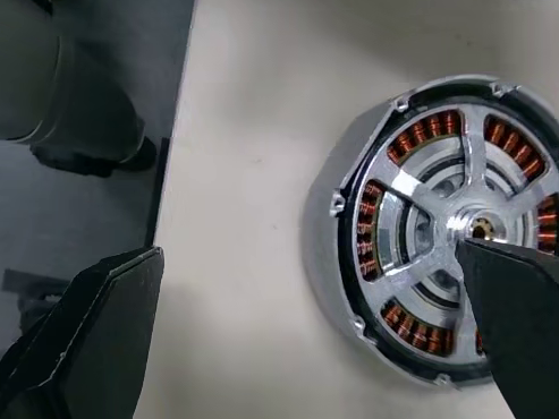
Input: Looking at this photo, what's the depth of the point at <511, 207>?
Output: About 13.8 cm
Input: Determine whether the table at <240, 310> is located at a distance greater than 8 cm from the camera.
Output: Yes
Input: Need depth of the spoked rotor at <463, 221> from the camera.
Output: About 13.2 cm
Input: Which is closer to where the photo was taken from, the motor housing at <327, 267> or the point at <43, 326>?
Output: The point at <43, 326>
